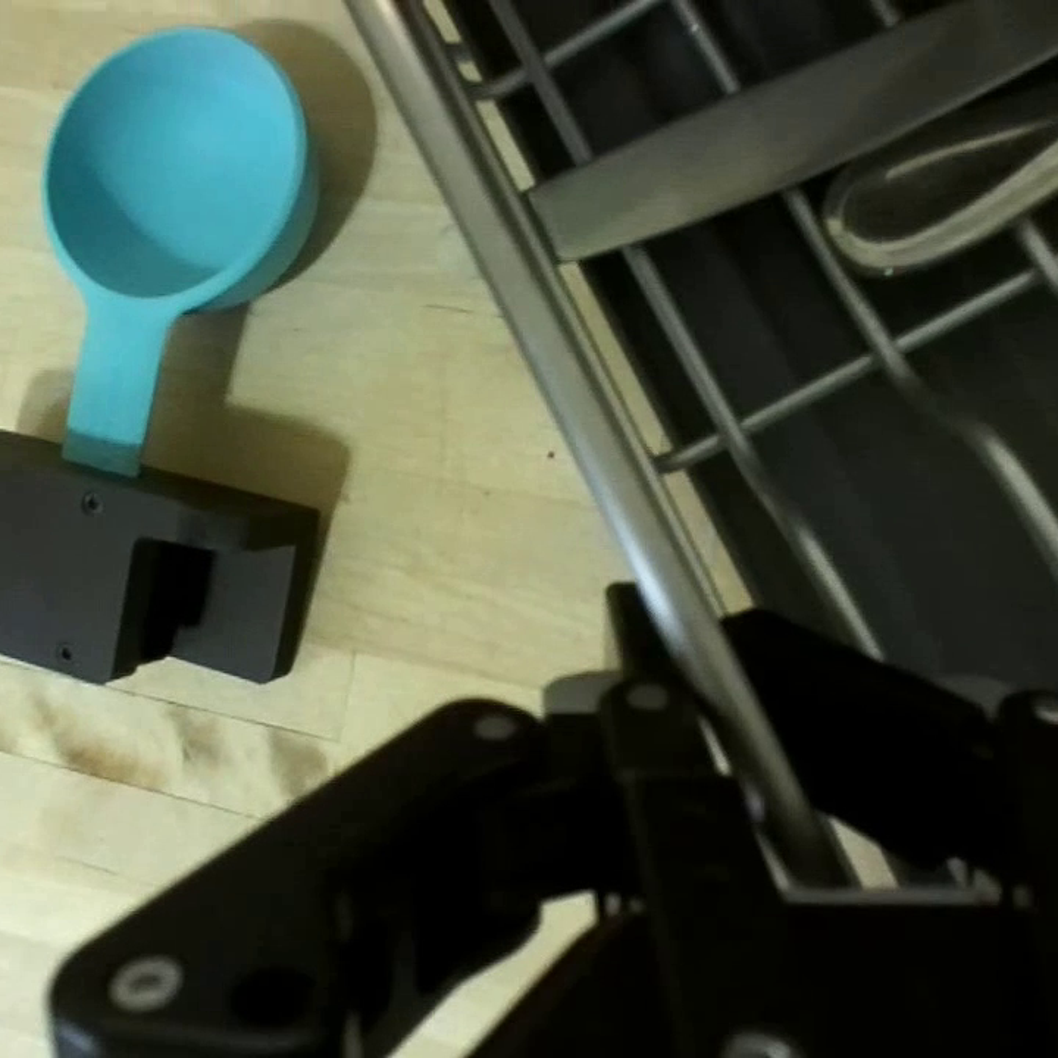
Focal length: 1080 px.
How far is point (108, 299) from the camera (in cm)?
25.8
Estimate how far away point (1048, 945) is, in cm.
7.8
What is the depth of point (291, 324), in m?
0.282
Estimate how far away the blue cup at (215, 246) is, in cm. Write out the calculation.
Physical span ≈ 5.9 cm
Edge pixels: (60, 259), (304, 240)
Span in pixels = √((304 − 60)² + (259 − 240)²) = 245 px
Depth = focal length × physical span / span in pixels = 1080 × 5.9 / 245 = 26.0 cm
